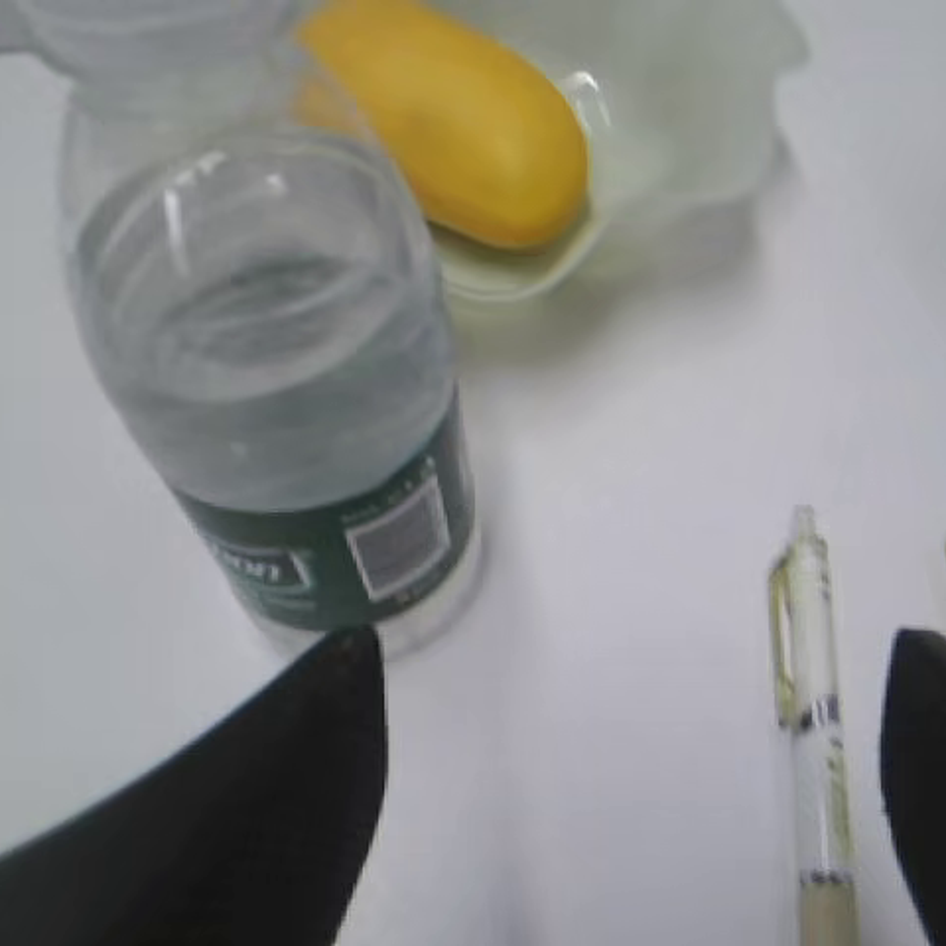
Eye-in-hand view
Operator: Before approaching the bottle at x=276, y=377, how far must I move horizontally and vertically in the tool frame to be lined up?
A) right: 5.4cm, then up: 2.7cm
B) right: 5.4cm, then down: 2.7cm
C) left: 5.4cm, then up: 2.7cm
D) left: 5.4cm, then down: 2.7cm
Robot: C
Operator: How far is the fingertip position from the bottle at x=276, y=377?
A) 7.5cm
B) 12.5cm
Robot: A
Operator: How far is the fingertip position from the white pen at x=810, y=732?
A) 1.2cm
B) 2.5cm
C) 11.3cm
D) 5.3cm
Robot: C
